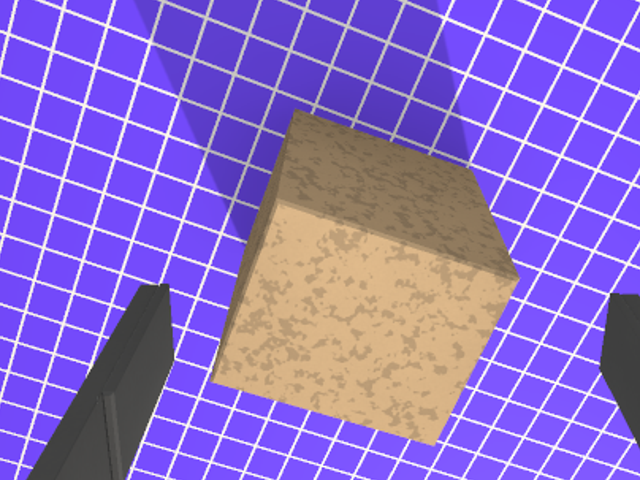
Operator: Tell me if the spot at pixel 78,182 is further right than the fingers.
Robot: No.
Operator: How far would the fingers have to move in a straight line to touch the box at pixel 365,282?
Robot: 1.8 centimetres.
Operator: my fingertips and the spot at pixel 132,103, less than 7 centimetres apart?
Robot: No.
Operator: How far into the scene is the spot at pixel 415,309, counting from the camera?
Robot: 17.7 centimetres.
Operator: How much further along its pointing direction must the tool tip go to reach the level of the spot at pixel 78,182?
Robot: 8.6 centimetres.
